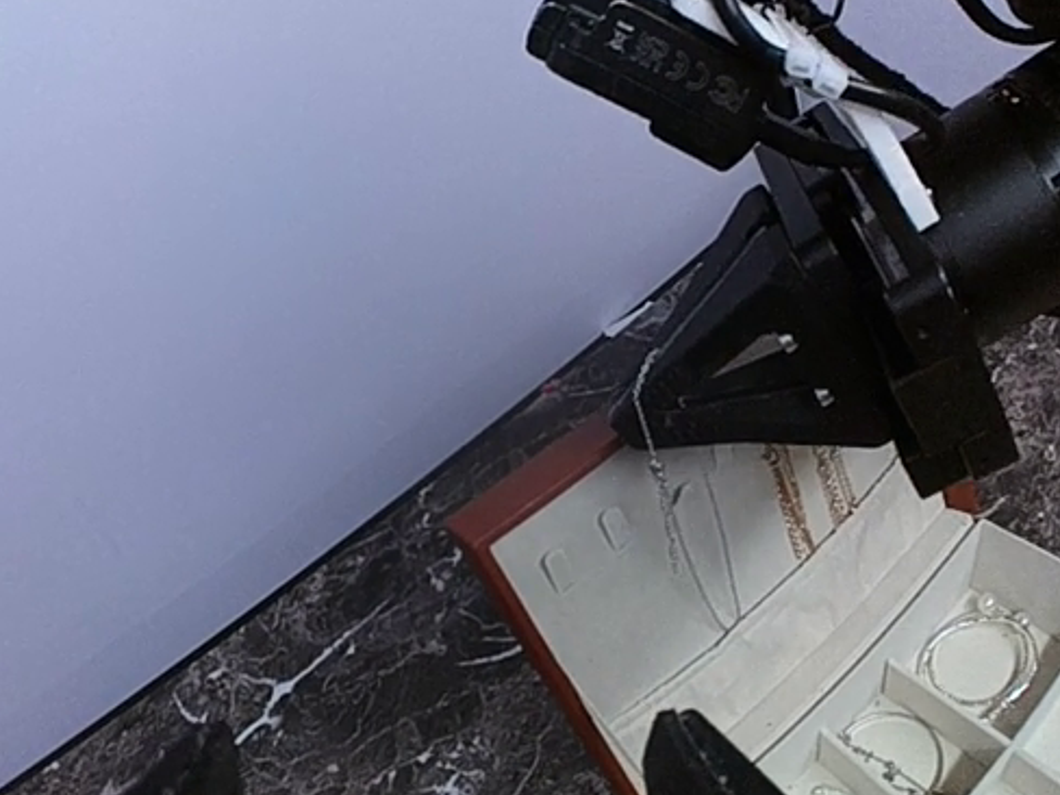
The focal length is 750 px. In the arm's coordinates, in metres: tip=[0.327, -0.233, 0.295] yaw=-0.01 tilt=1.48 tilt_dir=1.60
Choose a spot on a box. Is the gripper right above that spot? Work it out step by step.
Box: pixel (952, 726)
Where the gripper would land: below the image
Offset right in the image ≈ 0.159 m
Offset up in the image ≈ 0.094 m
Image right, in the arm's axes = (cos(yaw), sin(yaw)) = (cos(-0.01), sin(-0.01)) = (1.000, -0.010)
Image up, in the arm's axes = (-sin(yaw), cos(yaw)) = (0.010, 1.000)
Move = offset right × image right + offset up × image up = 0.159 × (1.000, -0.010) + 0.094 × (0.010, 1.000) = (0.160, 0.092) m
Goal = tip + move = (0.327, -0.233) + (0.160, 0.092) = (0.487, -0.141) m
Length of the move = √(0.160² + 0.092²) = 0.185 m
Lined up (within 0.02 m)? 0.185 ≥ 0.02, so no
